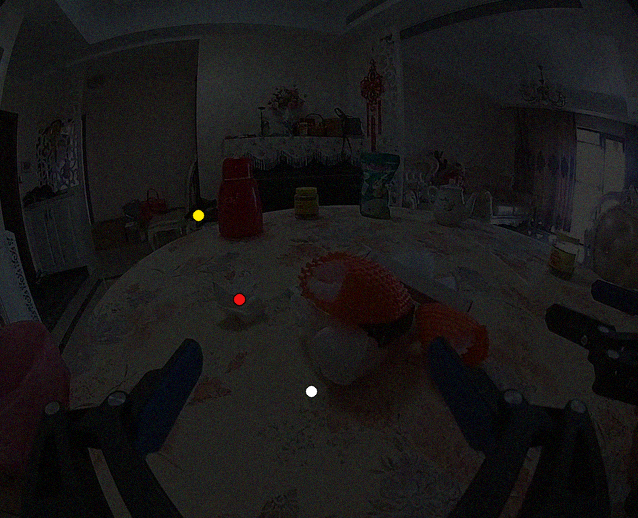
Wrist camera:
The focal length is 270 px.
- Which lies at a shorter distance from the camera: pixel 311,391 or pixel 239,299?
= pixel 311,391
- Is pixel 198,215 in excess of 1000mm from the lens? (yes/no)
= yes
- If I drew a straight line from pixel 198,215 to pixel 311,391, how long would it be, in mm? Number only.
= 2478
